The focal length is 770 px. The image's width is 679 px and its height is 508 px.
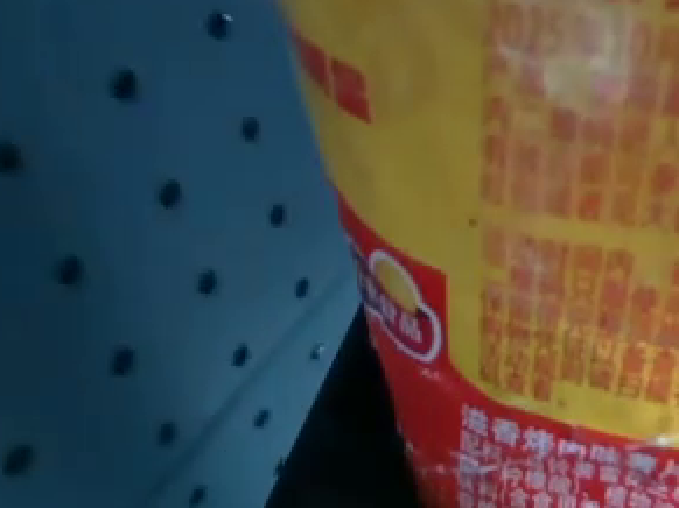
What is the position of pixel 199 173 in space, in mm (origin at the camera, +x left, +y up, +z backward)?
(27, 16, -163)

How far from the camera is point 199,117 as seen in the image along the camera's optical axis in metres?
0.158

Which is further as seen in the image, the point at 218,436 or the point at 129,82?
the point at 218,436

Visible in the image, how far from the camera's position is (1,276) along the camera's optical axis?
5.30 inches

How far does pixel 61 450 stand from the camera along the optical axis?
0.158m

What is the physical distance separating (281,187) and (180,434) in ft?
0.199

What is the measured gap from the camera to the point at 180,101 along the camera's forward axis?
0.152 metres

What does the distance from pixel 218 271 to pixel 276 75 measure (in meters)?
0.045

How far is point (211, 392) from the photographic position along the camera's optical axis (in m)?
0.190

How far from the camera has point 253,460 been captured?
8.49 inches

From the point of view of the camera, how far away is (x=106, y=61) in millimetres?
136

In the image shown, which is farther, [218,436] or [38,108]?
[218,436]

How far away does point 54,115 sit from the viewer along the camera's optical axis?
0.433 feet

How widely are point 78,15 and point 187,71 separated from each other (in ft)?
0.083

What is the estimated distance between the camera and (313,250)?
0.689ft

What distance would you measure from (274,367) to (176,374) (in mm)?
38

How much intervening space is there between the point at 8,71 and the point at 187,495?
112 mm

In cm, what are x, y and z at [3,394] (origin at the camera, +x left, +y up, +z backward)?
(5.5, -2.4, -14.3)

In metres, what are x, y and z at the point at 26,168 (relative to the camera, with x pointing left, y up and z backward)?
(0.047, 0.013, -0.132)

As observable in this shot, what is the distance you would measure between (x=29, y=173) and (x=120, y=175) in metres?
0.017
